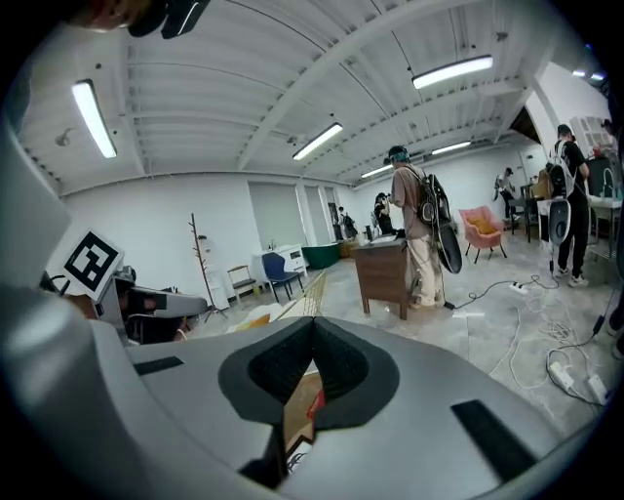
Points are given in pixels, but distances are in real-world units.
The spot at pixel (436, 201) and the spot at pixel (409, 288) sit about 0.86 m from each other.
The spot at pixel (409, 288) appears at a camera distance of 1.30 m.
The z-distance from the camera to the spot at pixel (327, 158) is 3.47 m.
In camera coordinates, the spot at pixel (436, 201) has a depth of 0.96 m.
